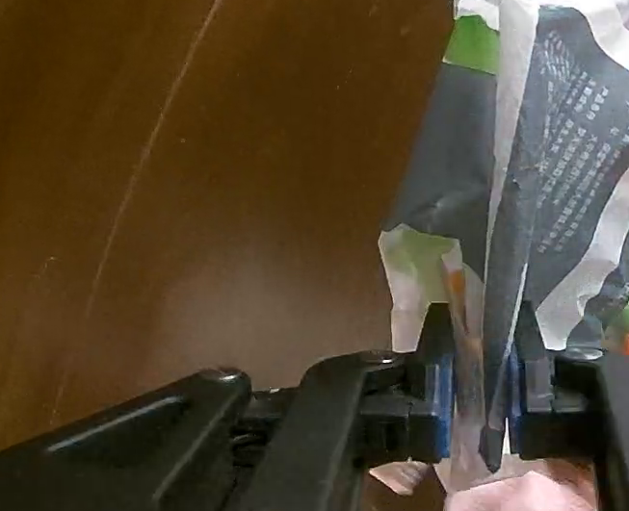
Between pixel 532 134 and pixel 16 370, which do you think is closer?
pixel 532 134

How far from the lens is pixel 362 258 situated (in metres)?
0.36

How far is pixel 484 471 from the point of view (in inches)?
4.67

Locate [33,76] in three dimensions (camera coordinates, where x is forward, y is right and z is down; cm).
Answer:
(39.4, -17.0, -9.7)

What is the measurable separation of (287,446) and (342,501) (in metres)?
0.01

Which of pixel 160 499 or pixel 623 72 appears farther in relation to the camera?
pixel 623 72

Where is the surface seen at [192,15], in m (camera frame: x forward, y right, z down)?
(0.361, -0.068, -0.122)

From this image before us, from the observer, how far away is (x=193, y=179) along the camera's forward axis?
1.230 feet

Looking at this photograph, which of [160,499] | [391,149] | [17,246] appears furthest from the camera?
[17,246]

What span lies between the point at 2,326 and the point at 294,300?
7.92 inches

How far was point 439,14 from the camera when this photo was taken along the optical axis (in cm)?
32.7

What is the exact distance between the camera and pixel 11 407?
44.1 centimetres

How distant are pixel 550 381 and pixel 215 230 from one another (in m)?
0.29

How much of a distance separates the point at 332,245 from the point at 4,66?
22.9 centimetres

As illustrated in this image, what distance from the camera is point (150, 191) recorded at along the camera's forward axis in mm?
383

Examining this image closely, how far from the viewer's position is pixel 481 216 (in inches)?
4.73

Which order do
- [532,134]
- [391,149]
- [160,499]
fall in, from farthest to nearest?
1. [391,149]
2. [532,134]
3. [160,499]

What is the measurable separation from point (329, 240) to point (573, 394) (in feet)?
0.87

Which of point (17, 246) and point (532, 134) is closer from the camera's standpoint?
point (532, 134)

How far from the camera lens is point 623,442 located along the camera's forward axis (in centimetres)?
7.2

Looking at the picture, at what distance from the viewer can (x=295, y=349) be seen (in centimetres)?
37.6

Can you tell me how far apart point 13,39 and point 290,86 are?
0.18m

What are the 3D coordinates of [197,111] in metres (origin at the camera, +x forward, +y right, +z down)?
(0.368, -0.062, -0.073)
